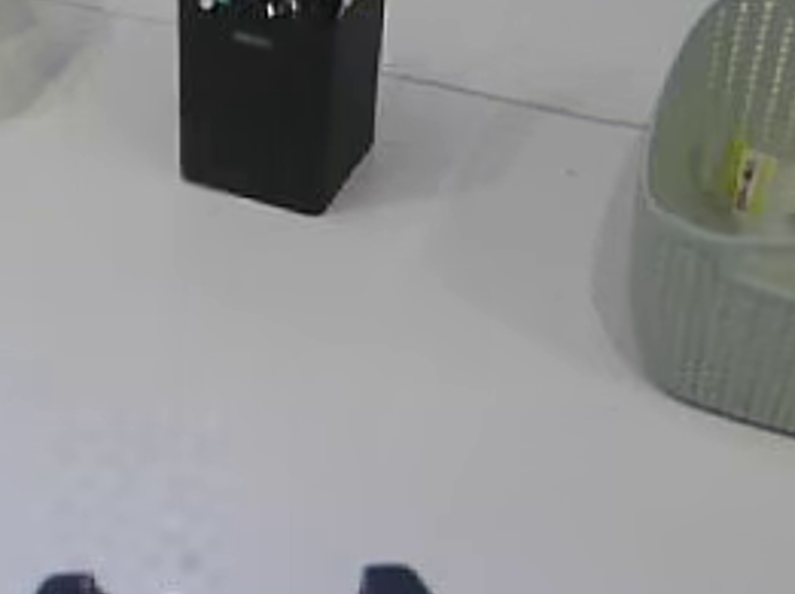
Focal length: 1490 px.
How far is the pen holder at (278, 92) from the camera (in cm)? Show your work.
Real size ≈ 9.2 cm
Edge pixels: (179, 96), (374, 92)
Size in pixels = √((374 - 179)² + (96 - 92)²) = 195 px
Distance from the camera = focal length × real size / size in pixels = 1490 × 9.2 / 195 = 70.3 cm
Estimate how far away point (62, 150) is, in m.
0.742
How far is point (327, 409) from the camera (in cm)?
59.8
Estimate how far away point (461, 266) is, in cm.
66.9
